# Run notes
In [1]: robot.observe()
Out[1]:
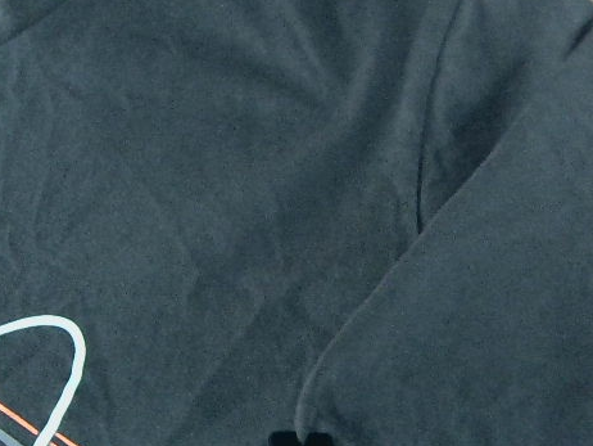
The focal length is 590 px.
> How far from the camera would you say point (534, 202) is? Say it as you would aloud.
twenty centimetres
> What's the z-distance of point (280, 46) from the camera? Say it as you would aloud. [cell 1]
twenty-one centimetres
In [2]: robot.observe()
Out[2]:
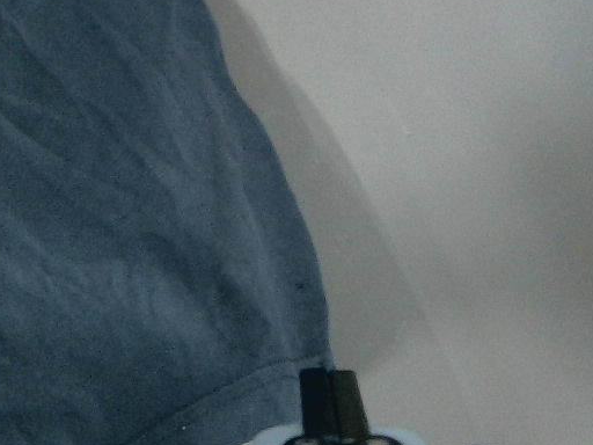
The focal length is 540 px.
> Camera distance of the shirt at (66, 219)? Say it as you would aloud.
nineteen centimetres
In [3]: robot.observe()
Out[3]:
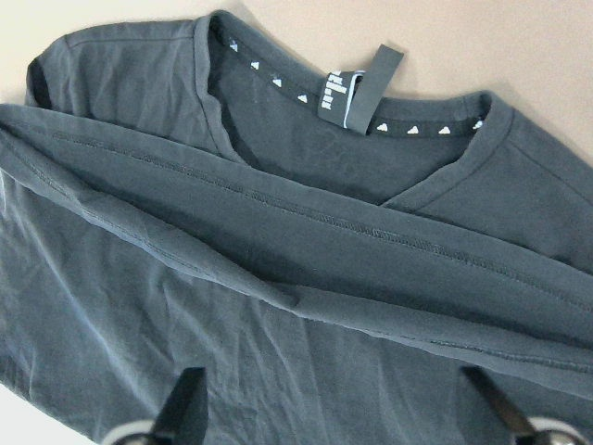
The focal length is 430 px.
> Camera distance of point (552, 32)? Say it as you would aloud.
twenty-three centimetres
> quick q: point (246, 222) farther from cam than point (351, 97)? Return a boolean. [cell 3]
true
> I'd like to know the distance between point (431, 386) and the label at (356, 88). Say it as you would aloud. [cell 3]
twenty centimetres
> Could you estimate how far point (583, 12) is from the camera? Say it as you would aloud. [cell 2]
twenty centimetres
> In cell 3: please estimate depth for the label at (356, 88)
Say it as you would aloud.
twenty-five centimetres
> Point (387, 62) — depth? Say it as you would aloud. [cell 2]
twenty centimetres
